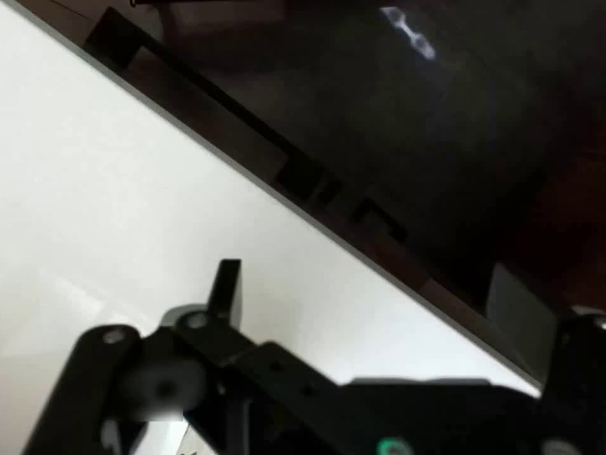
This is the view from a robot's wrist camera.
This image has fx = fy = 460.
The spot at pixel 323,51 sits 105.3 centimetres from the camera.
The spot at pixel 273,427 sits 8.8 centimetres from the camera.
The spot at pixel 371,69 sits 107.5 centimetres from the camera.
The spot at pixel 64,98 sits 26.9 centimetres from the camera.
